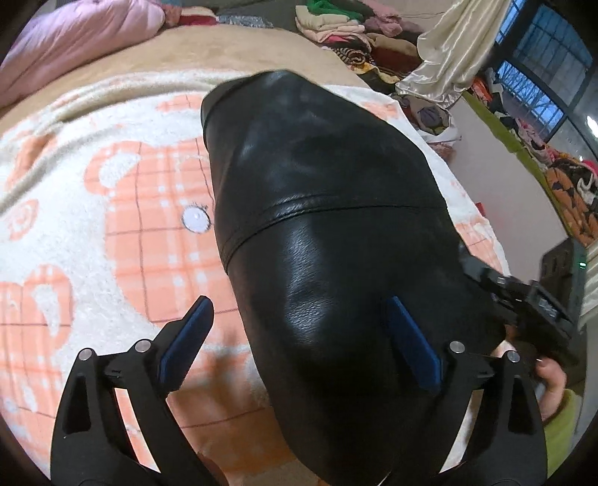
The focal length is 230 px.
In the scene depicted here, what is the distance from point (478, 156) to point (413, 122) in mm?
587

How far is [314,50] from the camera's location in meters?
0.816

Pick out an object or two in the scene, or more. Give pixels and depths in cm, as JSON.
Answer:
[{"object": "fuzzy white-and-orange patterned blanket", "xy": [111, 209], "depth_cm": 16.6}]

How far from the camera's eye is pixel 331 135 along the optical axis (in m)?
0.131

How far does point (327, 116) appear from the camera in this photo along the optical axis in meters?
0.139

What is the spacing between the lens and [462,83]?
1056 mm

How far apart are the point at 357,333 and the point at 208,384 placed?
0.113 m

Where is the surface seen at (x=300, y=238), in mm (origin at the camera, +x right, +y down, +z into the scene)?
(1, 0, 105)

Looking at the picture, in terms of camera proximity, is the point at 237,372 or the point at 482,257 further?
the point at 482,257

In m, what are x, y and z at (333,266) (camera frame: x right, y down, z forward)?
(0.015, 0.012, 0.101)

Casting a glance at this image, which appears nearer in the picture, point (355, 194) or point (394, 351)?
point (394, 351)

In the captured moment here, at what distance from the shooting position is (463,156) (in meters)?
1.298

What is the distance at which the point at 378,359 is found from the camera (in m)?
0.085

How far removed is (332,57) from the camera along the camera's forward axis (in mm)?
815

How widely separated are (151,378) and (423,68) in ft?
6.360

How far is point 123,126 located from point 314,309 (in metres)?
0.330

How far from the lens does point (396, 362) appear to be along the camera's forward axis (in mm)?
84

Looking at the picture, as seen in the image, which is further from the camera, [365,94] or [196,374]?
[365,94]
